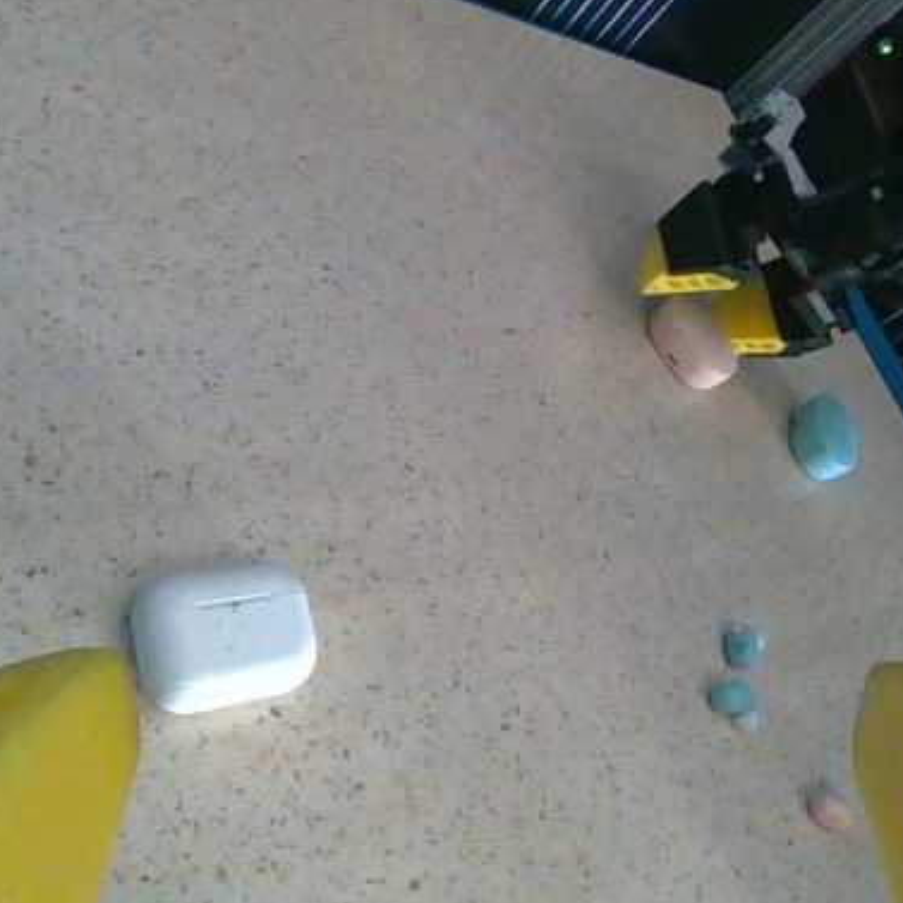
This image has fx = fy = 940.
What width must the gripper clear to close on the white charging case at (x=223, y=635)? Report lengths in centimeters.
5.6
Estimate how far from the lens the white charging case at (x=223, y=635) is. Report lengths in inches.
11.7
